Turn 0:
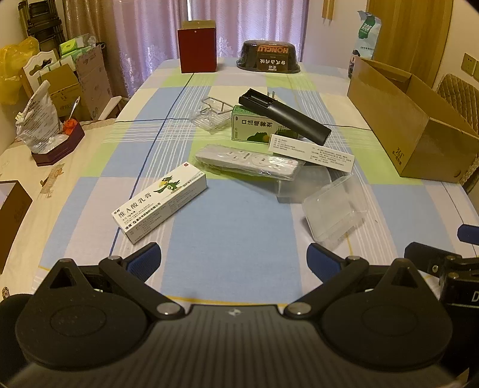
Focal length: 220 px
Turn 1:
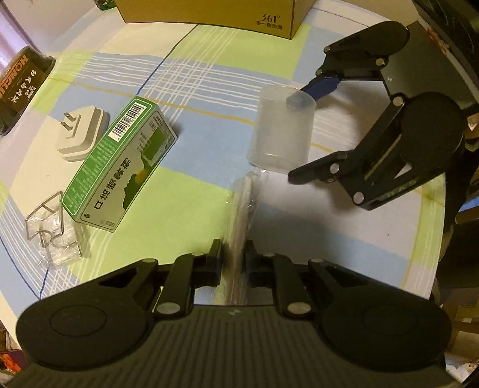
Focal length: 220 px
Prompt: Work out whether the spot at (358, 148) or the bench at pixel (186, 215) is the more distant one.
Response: bench at pixel (186, 215)

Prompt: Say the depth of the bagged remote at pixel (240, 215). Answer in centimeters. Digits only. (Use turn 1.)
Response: 13.6

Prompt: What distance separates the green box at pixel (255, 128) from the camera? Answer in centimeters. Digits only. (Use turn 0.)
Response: 35.6

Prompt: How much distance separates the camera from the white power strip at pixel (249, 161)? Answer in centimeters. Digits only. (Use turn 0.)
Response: 29.3

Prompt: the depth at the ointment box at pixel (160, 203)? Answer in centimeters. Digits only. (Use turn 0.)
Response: 25.1

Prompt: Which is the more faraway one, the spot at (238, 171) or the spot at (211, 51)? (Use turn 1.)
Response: spot at (211, 51)

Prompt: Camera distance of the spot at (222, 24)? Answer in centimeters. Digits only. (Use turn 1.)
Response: 26.3

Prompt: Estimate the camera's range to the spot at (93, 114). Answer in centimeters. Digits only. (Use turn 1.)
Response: 20.2

